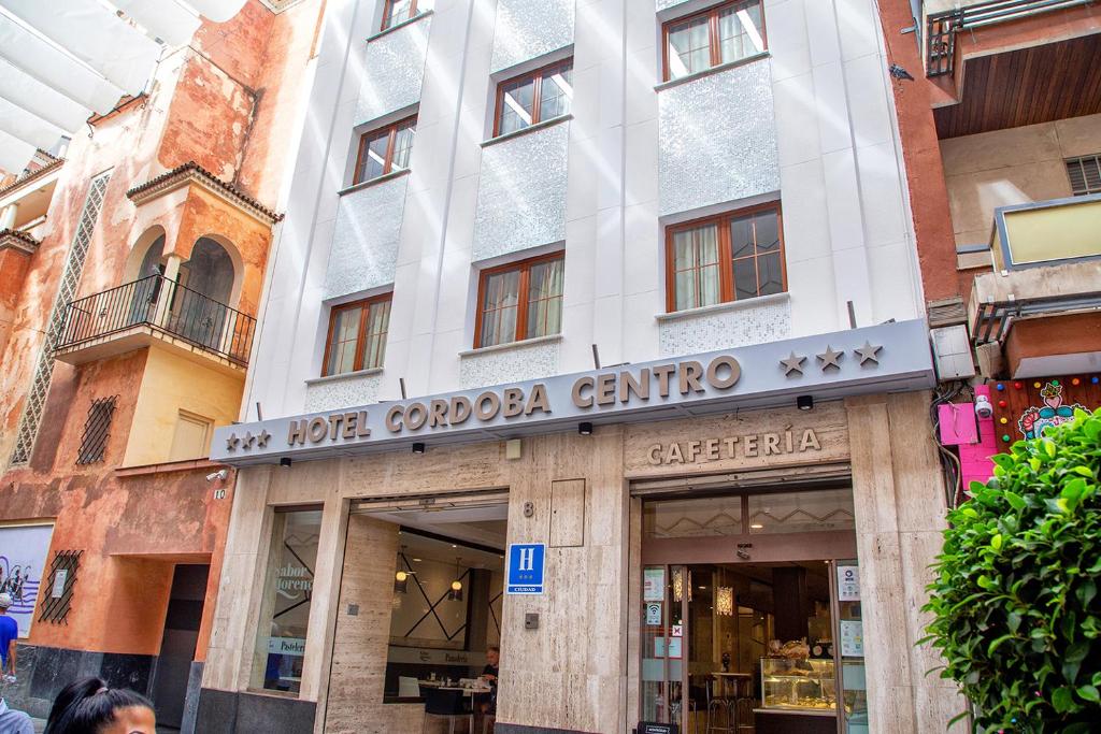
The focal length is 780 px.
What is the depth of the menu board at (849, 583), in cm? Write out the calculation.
Edges: (847, 564), (849, 602)
Actual size ~ 37.2 cm
Size in the image = sqrt((849 - 847)**2 + (602 - 564)**2) = 38 px
Distance = focal length * actual size / size in the image = 780 * 37.2 / 38 = 763.6 cm
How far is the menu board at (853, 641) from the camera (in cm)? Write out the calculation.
Edges: (850, 620), (852, 657)
Actual size ~ 36.3 cm
Size in the image = sqrt((852 - 850)**2 + (657 - 620)**2) = 37 px
Distance = focal length * actual size / size in the image = 780 * 36.3 / 37 = 765.2 cm
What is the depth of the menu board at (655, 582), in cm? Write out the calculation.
Edges: (654, 567), (654, 602)
Actual size ~ 39.2 cm
Size in the image = 602 - 567 = 35 px
Distance = focal length * actual size / size in the image = 780 * 39.2 / 35 = 873.6 cm
